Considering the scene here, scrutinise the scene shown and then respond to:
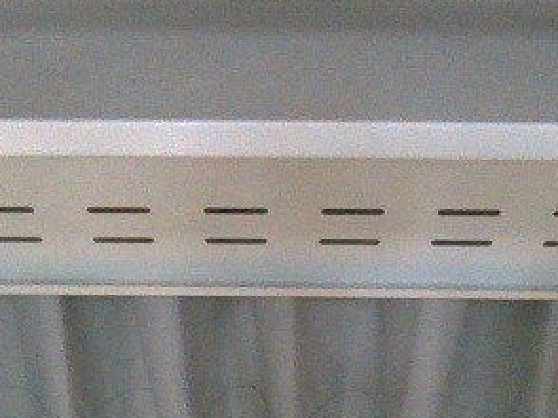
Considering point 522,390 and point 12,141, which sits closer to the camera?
point 12,141

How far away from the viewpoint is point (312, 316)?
674mm

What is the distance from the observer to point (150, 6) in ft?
1.73

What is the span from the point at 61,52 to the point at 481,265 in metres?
0.34

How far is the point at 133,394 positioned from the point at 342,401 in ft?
0.67

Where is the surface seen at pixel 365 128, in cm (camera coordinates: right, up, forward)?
(3.8, 3.5, 34.5)

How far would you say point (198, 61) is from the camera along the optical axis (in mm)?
437

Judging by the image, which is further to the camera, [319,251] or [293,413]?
[293,413]

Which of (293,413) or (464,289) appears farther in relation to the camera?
(293,413)

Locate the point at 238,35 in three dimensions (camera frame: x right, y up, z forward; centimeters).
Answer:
(-2.6, 10.6, 48.5)

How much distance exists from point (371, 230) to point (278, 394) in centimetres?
20.5

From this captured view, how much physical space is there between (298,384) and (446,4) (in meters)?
0.34

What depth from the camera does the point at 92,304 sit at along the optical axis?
2.265ft

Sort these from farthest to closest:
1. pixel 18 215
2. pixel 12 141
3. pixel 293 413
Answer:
pixel 293 413
pixel 18 215
pixel 12 141

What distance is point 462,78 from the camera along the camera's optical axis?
0.41m

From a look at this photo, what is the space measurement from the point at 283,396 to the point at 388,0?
34.7 centimetres

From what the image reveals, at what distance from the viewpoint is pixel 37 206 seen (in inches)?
21.57

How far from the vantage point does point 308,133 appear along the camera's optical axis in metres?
0.35

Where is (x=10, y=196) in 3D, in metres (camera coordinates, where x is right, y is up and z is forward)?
(-0.194, 0.009, 0.543)

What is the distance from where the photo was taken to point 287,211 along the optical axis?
555 mm

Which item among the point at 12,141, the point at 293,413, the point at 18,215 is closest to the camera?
the point at 12,141

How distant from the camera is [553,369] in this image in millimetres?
683

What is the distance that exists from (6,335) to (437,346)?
39.5 cm
